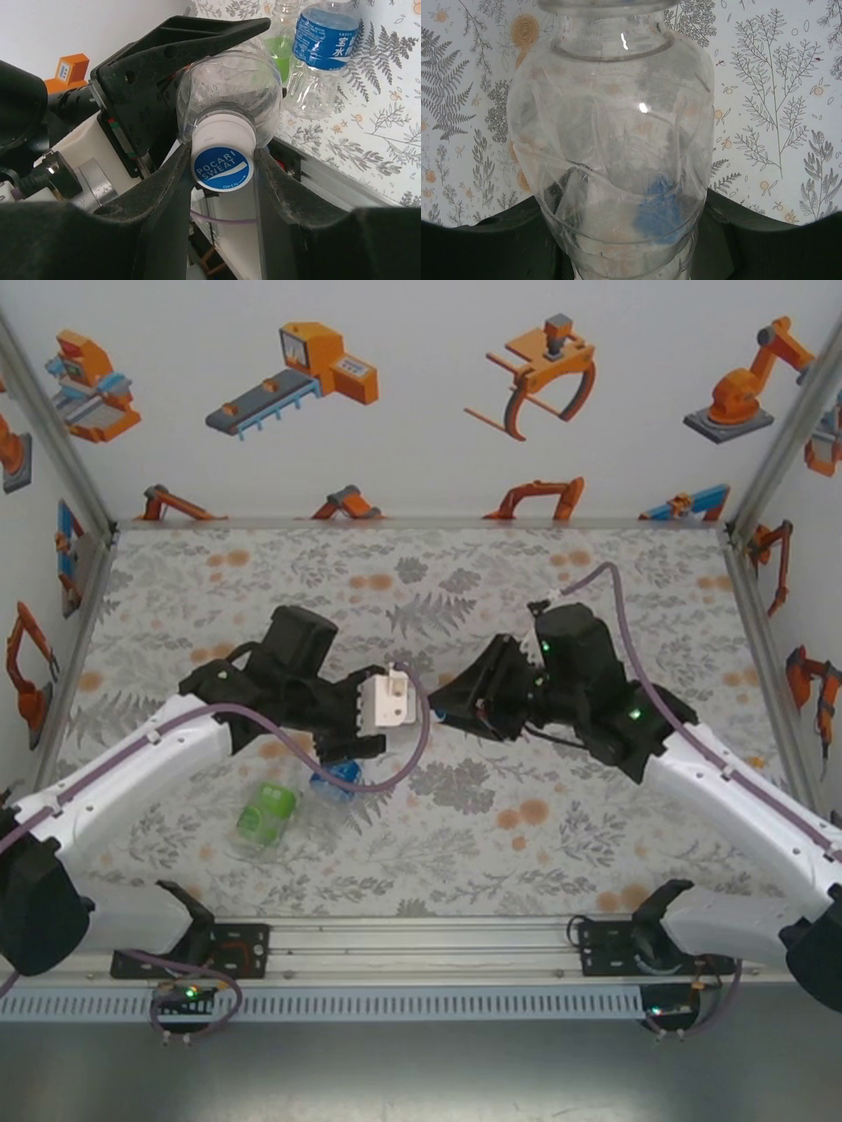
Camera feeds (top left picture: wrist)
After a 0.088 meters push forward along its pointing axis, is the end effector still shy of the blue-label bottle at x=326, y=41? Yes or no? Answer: Yes.
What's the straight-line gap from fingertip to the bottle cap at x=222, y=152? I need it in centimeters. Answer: ~1.7 centimeters.
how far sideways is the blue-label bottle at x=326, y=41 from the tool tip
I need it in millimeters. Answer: Right 100 millimeters.
